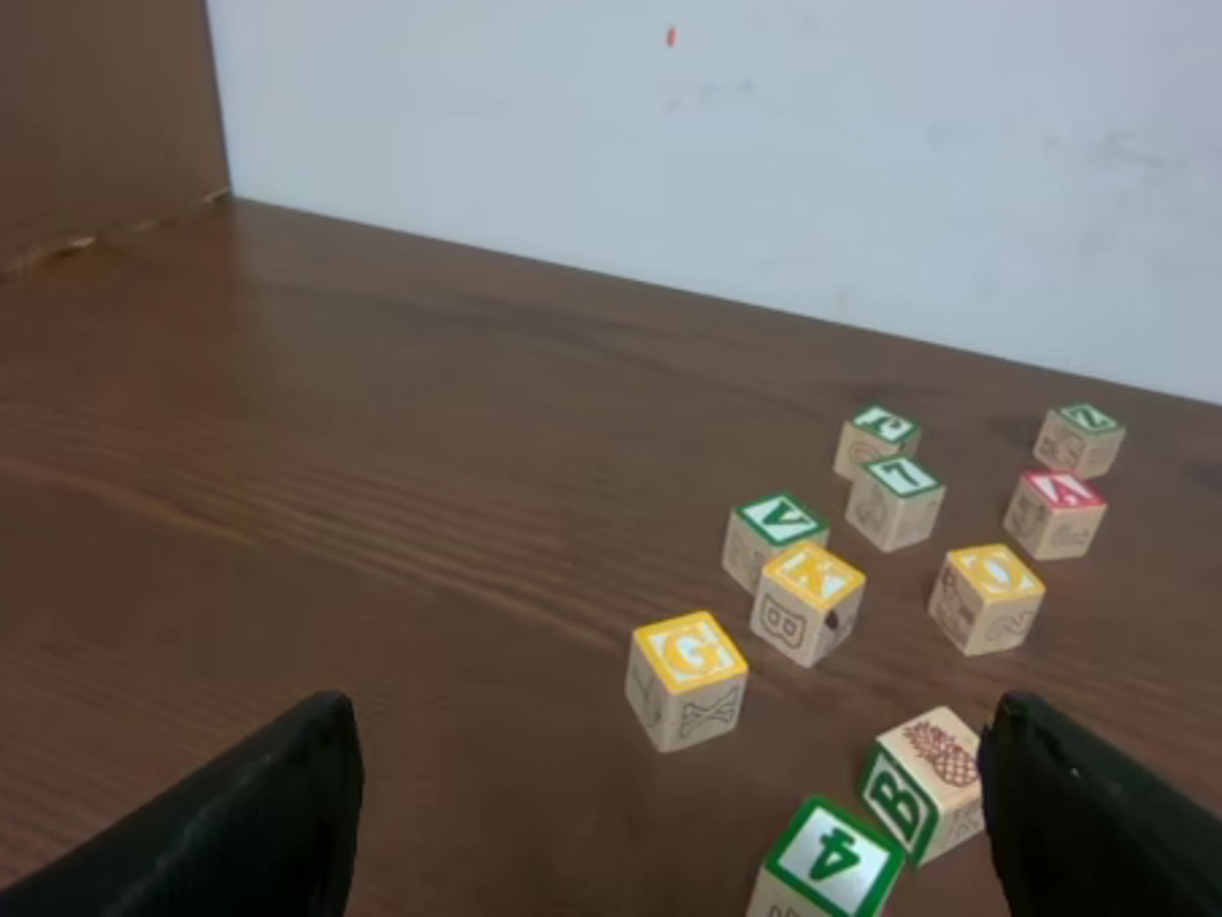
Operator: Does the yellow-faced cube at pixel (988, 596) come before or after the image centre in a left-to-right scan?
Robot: After.
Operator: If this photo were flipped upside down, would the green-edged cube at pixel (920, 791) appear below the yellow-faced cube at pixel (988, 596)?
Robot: No.
